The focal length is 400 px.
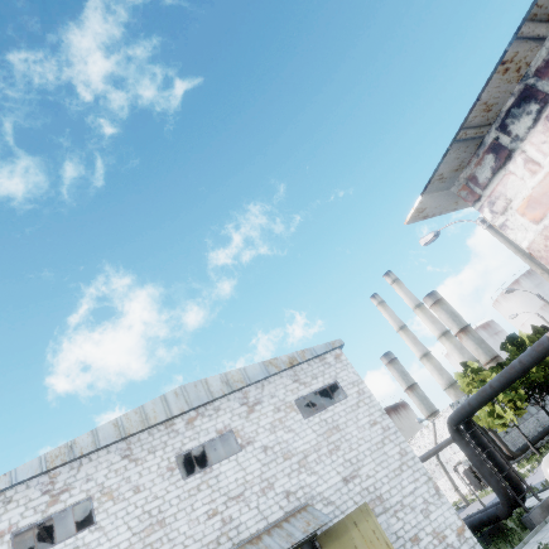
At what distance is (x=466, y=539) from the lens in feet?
64.9

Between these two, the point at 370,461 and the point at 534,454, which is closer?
the point at 370,461

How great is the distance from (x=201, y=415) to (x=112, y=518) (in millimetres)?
5232

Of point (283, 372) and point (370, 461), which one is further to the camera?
point (283, 372)

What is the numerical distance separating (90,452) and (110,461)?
3.09 ft

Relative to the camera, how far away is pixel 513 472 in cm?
2250

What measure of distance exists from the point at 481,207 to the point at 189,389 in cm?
1975

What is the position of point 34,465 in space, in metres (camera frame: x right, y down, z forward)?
(-9.89, 7.68, 16.95)

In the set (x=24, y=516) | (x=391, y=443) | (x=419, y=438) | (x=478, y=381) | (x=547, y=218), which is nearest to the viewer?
(x=547, y=218)

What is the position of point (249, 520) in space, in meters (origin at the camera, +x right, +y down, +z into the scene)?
(-1.16, 9.95, 18.03)

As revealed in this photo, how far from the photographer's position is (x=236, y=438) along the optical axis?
65.5ft

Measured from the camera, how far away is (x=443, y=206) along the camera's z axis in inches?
112

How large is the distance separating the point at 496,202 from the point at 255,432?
19.6 metres

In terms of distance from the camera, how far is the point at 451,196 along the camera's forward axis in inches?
110

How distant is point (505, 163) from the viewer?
2372mm

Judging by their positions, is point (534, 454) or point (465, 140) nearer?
point (465, 140)

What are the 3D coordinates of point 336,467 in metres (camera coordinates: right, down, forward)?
(2.73, 8.74, 20.28)

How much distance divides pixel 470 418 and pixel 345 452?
7550mm

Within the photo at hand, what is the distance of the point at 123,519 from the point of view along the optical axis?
16.9 metres

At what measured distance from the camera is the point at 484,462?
22459 millimetres

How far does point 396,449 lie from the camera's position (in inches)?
849

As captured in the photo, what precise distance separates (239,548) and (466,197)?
18458 millimetres

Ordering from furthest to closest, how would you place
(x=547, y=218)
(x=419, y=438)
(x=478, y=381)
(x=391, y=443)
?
(x=419, y=438), (x=478, y=381), (x=391, y=443), (x=547, y=218)
